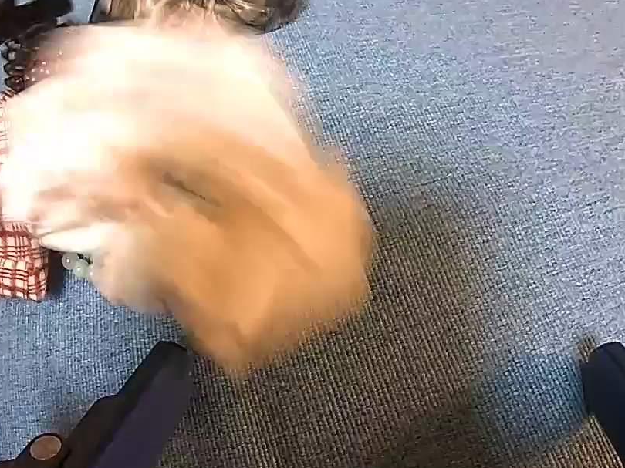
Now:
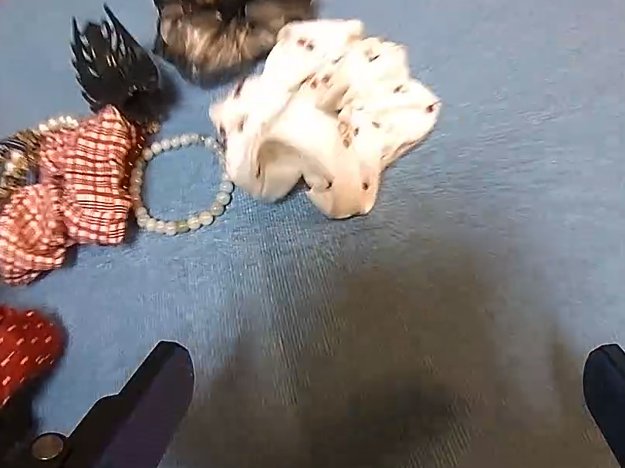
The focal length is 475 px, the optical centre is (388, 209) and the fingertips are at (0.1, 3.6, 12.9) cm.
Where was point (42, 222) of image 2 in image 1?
out of view
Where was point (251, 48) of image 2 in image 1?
[222, 20]
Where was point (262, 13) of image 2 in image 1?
out of view
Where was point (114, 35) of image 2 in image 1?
[37, 9]
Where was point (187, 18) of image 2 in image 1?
out of view
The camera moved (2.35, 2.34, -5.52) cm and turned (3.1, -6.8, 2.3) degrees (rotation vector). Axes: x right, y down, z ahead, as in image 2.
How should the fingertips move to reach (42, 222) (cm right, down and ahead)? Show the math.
Match in image 1: out of view, so can't triangulate
Depth by eye ≈ 16.9 cm
Right of the camera ≈ -15.3 cm
Down from the camera ≈ 0.6 cm
Offset = (right, down, depth) − fingertips = (-15.3, 0.6, 16.9) − (0.1, 3.6, 12.9) = (-15.4, -3.0, 4.0) cm
Between the fingers? no
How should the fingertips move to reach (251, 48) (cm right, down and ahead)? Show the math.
Match in image 1: (222, 20)
Lens distortion: too large to triangulate
Depth by eye ≈ 23.5 cm
Right of the camera ≈ -7.3 cm
Down from the camera ≈ -8.5 cm
Offset = (right, down, depth) − fingertips = (-7.3, -8.5, 23.5) − (0.1, 3.6, 12.9) = (-7.4, -12.1, 10.6) cm
Between the fingers? no
